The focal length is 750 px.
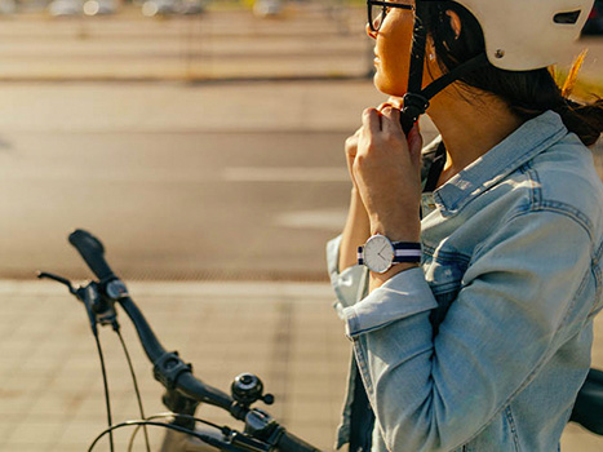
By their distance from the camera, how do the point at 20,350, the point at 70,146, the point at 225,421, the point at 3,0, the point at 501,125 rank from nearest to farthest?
the point at 501,125
the point at 225,421
the point at 20,350
the point at 70,146
the point at 3,0

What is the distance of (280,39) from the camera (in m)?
25.1

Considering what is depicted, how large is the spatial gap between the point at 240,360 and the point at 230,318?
2.05 ft

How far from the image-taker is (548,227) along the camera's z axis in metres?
1.24

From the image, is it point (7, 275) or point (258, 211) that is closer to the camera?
point (7, 275)

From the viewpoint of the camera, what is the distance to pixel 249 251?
639cm

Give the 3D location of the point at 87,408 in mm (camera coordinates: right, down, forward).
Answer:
(-1112, 949, 3925)

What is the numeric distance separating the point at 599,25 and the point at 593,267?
76.7ft

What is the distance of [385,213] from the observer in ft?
4.54

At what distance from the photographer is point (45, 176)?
8.61 meters

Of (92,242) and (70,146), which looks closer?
(92,242)

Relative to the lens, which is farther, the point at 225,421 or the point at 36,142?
the point at 36,142

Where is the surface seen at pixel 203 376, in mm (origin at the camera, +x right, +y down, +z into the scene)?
(-556, 853, 4261)

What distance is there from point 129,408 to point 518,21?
3.18 metres

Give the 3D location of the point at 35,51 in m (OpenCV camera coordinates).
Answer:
(-7.70, -5.07, 21.96)

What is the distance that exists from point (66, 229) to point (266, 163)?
112 inches

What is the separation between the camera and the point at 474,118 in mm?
1524

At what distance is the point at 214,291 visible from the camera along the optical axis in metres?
5.49

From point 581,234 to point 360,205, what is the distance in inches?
22.7

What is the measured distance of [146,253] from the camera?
6.34 meters

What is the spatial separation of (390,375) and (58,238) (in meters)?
5.95

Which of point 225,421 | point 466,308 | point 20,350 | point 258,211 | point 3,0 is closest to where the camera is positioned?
point 466,308

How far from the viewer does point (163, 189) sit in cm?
806
